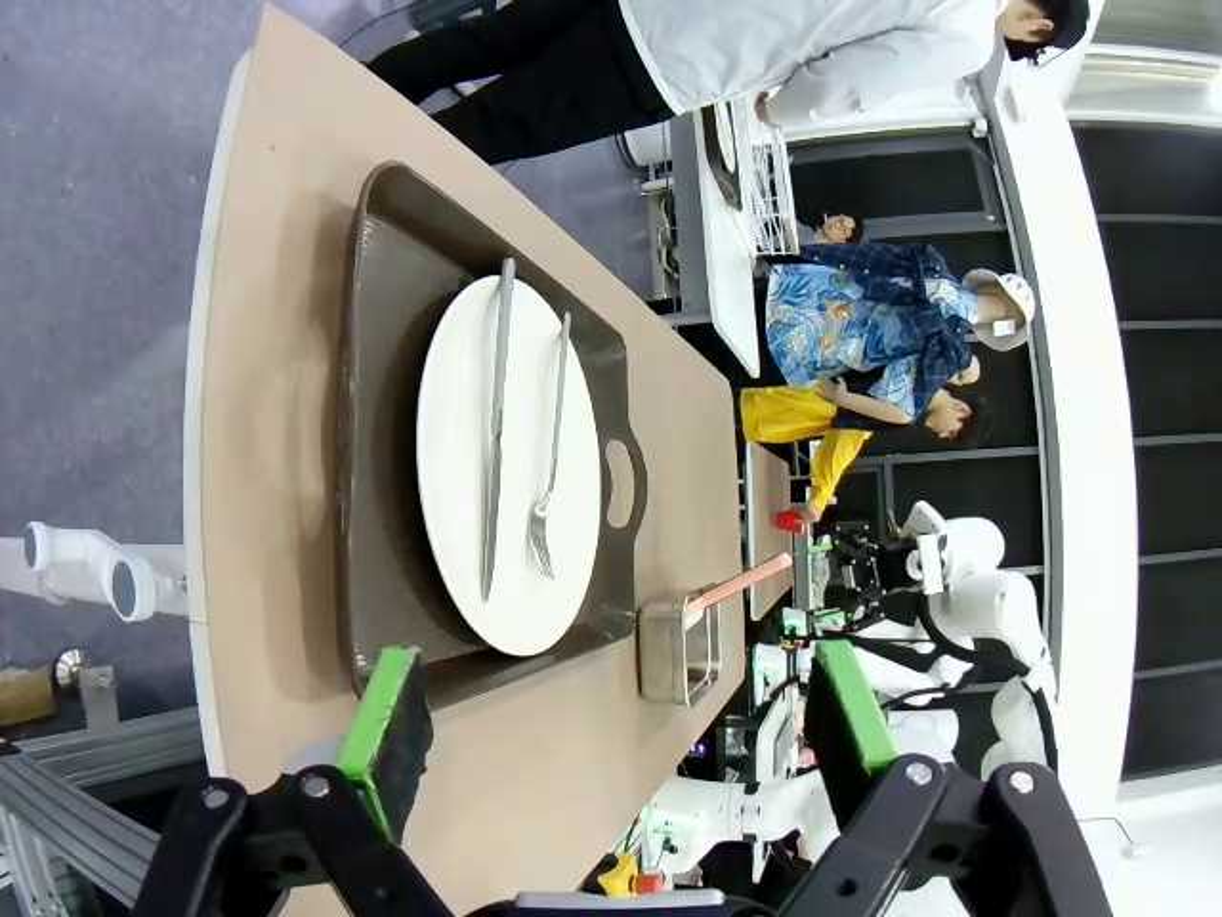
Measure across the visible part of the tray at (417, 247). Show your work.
Physical size ≈ 28.5 cm
Edge pixels: (489, 231), (494, 689)
Size in pixels = √((494 − 489)² + (689 − 231)²) = 458 px
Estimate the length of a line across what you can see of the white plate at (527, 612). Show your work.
Physical size ≈ 19.6 cm
Edge pixels: (508, 348), (508, 652)
Size in pixels = 652 − 348 = 304 px
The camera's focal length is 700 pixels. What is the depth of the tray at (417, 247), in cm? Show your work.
Depth = focal length × physical size ÷ size in pixels = 700 × 28.5 ÷ 458 = 43.6 cm
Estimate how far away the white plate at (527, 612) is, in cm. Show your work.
Depth = focal length × physical size ÷ size in pixels = 700 × 19.6 ÷ 304 = 45.1 cm
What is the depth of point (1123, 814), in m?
3.31
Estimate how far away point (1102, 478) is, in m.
3.69
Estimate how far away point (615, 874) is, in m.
0.89
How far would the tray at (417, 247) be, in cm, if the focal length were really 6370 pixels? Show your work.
Depth = focal length × physical size ÷ size in pixels = 6370 × 28.5 ÷ 458 = 396.4 cm
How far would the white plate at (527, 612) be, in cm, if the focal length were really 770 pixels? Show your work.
Depth = focal length × physical size ÷ size in pixels = 770 × 19.6 ÷ 304 = 49.6 cm
